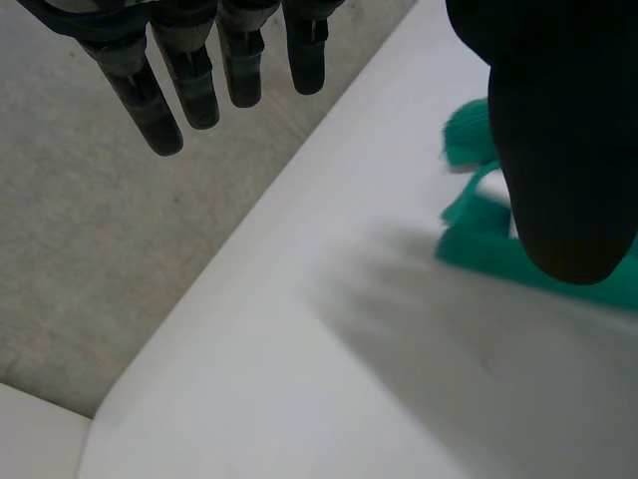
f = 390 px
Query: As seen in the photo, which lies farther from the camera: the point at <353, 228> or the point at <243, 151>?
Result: the point at <243, 151>
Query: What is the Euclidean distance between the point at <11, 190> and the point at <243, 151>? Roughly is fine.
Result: About 32 centimeters.
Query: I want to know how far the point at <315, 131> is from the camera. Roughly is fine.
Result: Estimated at 64 centimeters.
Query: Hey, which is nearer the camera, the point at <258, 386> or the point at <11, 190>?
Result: The point at <258, 386> sits closer.
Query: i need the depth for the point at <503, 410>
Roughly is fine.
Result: Its depth is about 16 centimeters.
